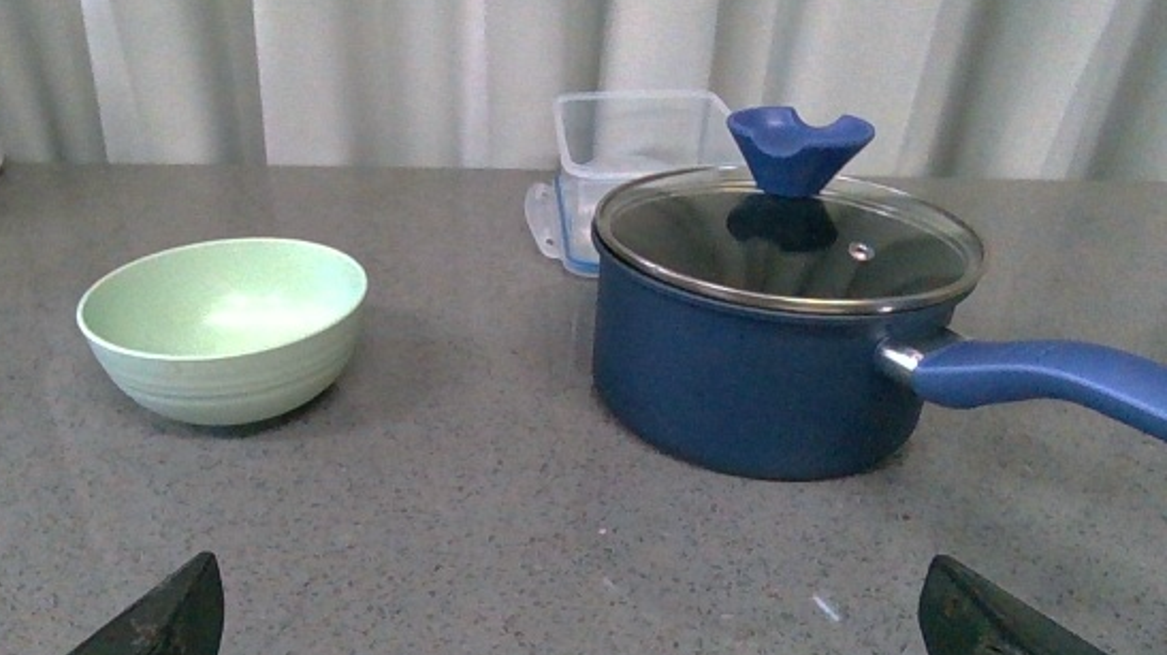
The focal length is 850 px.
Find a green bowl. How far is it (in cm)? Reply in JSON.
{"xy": [216, 331], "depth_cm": 45.7}
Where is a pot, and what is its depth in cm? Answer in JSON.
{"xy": [775, 342], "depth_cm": 32.8}
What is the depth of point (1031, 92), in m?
0.729
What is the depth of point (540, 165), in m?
0.764
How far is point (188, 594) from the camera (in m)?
0.089
